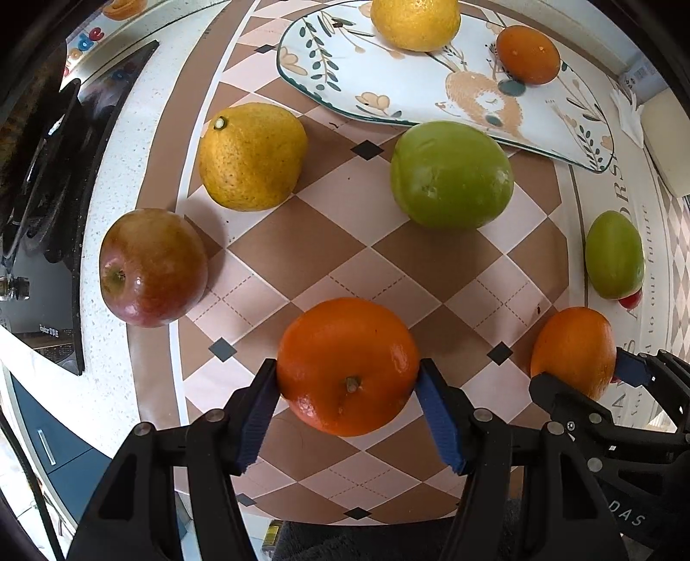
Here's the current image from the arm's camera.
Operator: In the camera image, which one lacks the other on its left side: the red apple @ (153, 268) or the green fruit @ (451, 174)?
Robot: the red apple
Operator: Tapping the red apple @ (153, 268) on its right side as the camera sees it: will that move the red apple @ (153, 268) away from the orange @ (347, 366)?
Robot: yes
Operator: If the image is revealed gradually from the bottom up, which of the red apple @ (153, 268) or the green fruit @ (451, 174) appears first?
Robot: the red apple
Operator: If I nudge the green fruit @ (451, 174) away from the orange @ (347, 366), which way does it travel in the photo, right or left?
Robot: right
